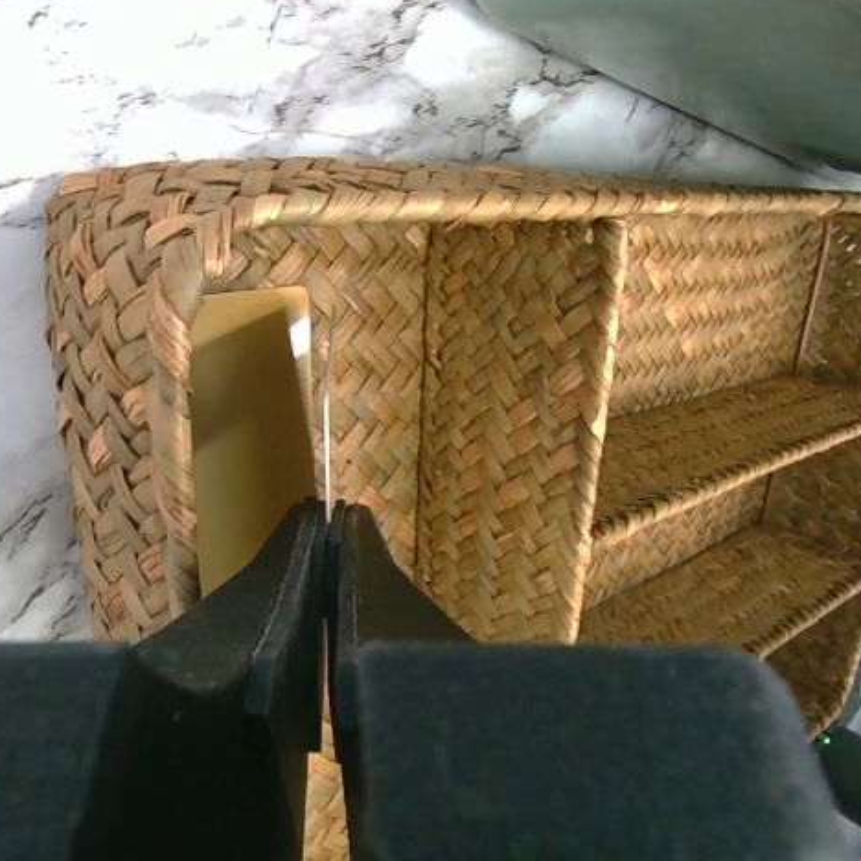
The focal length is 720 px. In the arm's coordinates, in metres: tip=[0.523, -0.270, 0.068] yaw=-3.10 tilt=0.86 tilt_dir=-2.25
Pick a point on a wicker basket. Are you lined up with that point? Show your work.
Wicker basket: pixel (630, 405)
Where the gripper would land if lowered straight down: (274, 488)
Offset right in the image ≈ 0.161 m
Offset up in the image ≈ -0.007 m, after correcting for the viewing angle (in raw pixels, the point is above the landing spot)
Image right, in the arm's axes = (cos(yaw), sin(yaw)) = (cos(-3.10), sin(-3.10)) = (-0.999, -0.042)
Image up, in the arm's axes = (-sin(yaw), cos(yaw)) = (0.042, -0.999)
Move = offset right · image right + offset up · image up = 0.161 · (-0.999, -0.042) + (-0.007) · (0.042, -0.999) = (-0.161, 0.000) m
Goal = tip + move = (0.523, -0.270) + (-0.161, 0.000) = (0.362, -0.270) m
Distance to move = √((-0.161)² + 0.000²) = 0.161 m
Lined up (within 0.02 m)? 0.161 ≥ 0.02, so no
